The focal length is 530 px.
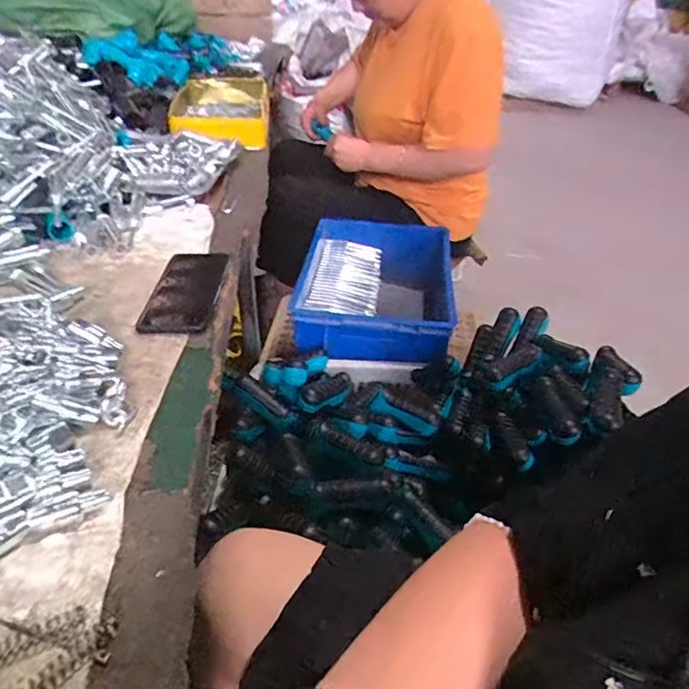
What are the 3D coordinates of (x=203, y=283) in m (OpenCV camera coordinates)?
(-0.169, -0.073, 0.632)

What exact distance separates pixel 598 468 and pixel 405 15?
106.2 cm

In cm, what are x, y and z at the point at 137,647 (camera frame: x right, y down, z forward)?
(-12.6, 18.4, 32.2)

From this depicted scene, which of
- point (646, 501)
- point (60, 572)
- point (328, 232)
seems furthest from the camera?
point (328, 232)

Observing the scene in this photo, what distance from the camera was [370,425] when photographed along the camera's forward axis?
81.8 cm

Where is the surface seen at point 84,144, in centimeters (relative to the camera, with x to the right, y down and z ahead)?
(-39.4, -30.3, 80.0)

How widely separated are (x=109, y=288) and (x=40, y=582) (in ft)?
1.265

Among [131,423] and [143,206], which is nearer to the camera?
[131,423]

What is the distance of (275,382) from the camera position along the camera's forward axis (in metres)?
0.896

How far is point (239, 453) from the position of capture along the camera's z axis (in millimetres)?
675

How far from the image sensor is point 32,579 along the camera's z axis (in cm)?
35.1

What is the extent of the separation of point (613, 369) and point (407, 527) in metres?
0.358

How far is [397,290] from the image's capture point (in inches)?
50.56

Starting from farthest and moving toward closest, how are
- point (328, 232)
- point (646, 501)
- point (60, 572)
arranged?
point (328, 232), point (60, 572), point (646, 501)

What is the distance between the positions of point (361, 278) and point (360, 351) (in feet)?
1.125

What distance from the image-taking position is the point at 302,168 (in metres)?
1.282

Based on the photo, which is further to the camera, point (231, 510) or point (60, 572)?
point (231, 510)

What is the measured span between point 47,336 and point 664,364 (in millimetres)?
1870

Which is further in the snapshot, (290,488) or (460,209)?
(460,209)

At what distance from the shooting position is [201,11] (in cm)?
224.8

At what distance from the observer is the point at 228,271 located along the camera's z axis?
0.684m

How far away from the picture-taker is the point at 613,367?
28.90 inches

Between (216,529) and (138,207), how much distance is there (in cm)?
48.7
